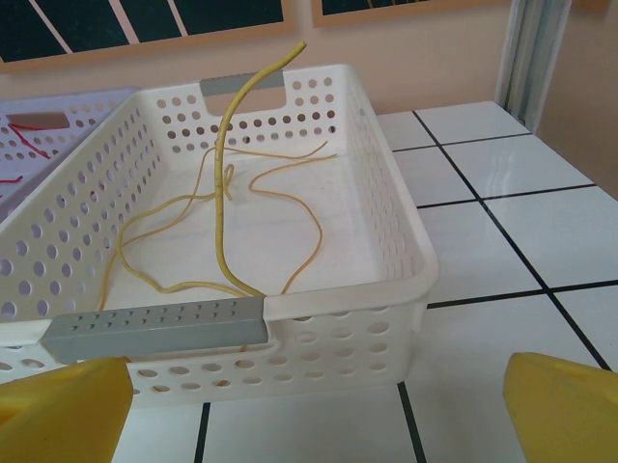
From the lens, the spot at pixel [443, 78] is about 456 millimetres away.
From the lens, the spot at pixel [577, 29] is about 377 millimetres away.
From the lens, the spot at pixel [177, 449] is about 179 millimetres away.
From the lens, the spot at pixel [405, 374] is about 187 millimetres away.
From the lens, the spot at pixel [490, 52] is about 443 millimetres away.
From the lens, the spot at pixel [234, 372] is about 170 millimetres away.
